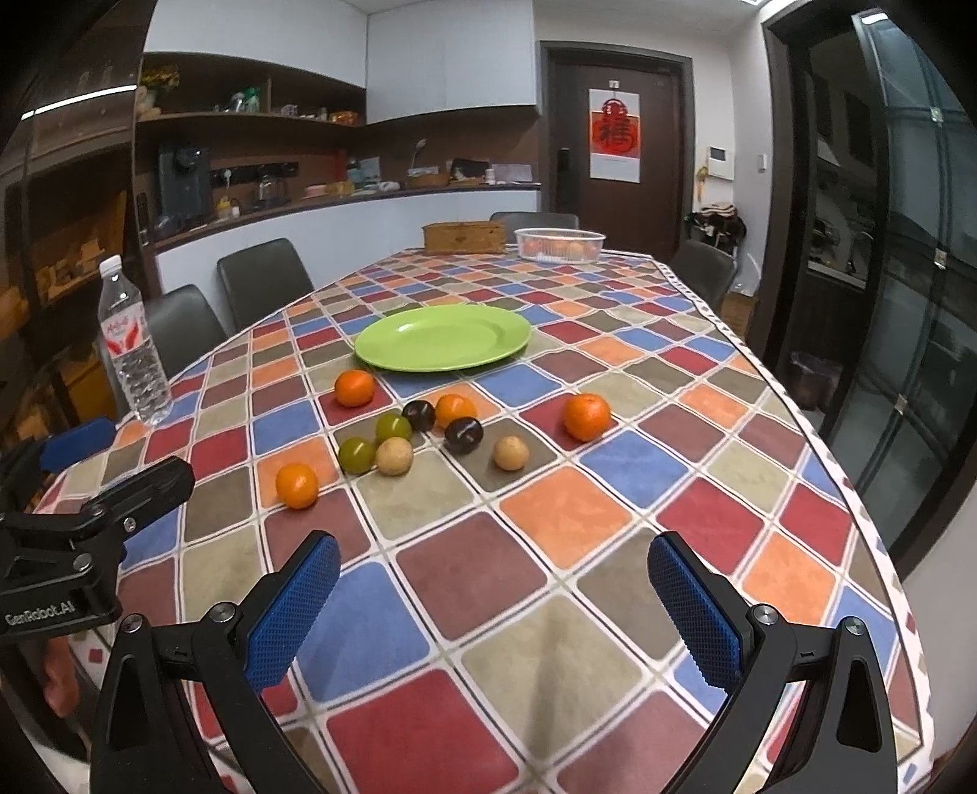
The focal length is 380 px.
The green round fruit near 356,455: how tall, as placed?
around 24 mm
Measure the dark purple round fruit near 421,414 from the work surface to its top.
around 24 mm
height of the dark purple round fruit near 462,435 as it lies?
around 24 mm
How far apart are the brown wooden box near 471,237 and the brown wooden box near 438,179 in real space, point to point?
around 1298 mm
